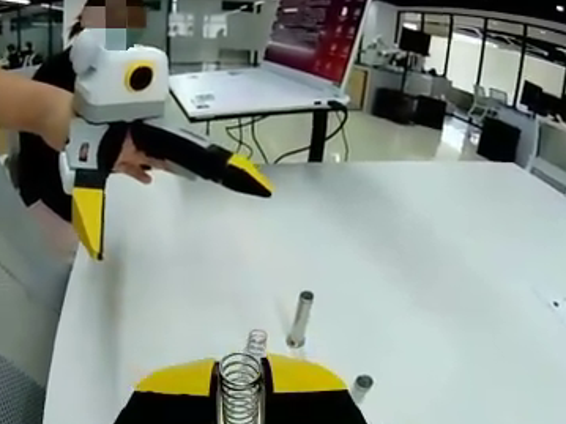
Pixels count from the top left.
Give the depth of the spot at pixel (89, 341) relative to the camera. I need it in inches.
I'd estimate 9.4 in.
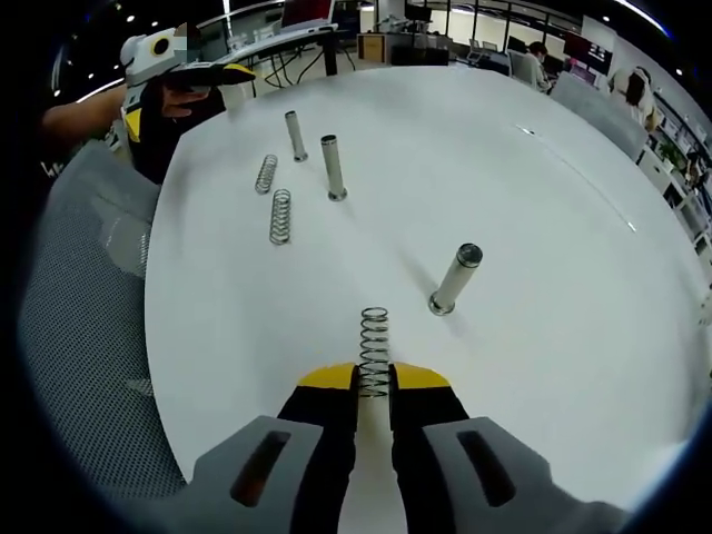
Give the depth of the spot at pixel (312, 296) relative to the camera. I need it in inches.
I'd estimate 5.8 in.
